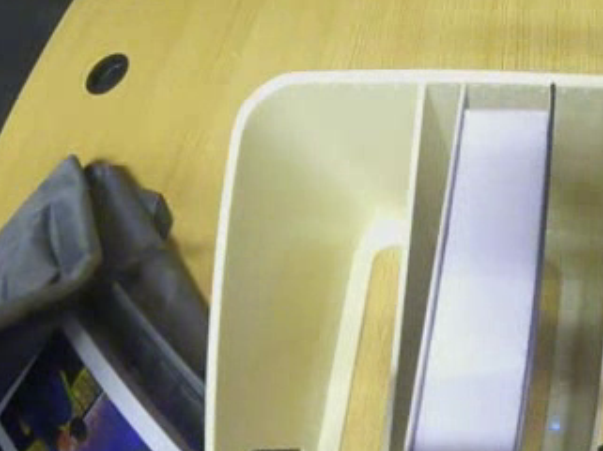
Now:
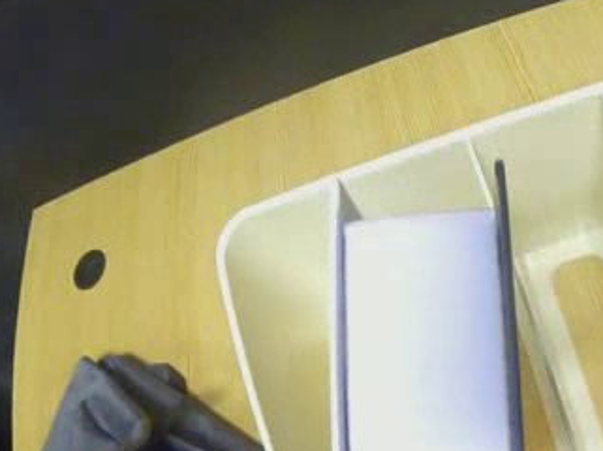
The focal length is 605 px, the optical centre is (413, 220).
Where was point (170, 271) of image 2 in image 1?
[191, 101]
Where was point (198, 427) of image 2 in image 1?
[158, 281]
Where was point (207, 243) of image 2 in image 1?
[242, 88]
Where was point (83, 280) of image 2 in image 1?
[97, 83]
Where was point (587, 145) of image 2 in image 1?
out of view
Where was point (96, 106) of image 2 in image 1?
out of view
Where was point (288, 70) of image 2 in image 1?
out of view
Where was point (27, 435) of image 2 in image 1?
out of view
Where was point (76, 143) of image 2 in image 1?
out of view
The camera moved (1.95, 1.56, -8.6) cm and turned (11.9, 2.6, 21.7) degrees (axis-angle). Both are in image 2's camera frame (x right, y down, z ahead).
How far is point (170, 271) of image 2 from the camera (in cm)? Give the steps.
Match in image 1: (191, 101)
Lens distortion: too large to triangulate
Depth: about 60.8 cm
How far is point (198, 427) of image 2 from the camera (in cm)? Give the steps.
Match in image 1: (158, 281)
Lens distortion: too large to triangulate
Depth: about 45.8 cm
